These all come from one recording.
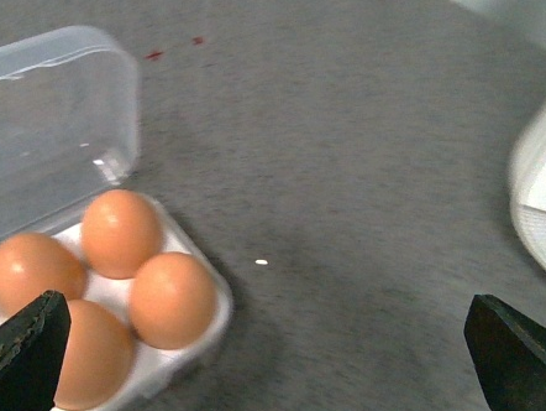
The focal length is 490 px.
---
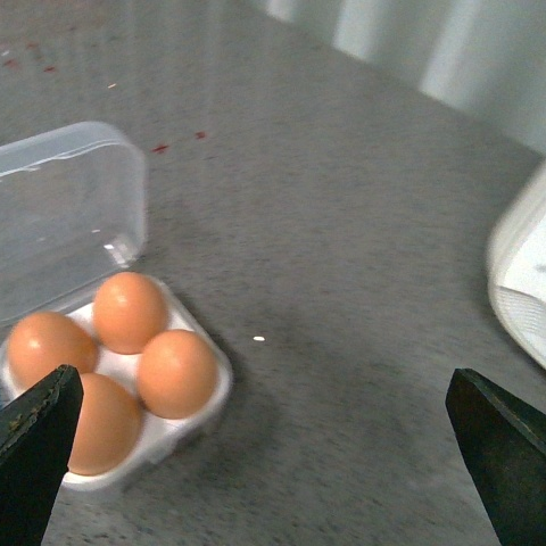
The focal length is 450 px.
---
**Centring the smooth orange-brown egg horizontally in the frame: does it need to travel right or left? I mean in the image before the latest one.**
right

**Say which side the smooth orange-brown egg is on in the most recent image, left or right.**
left

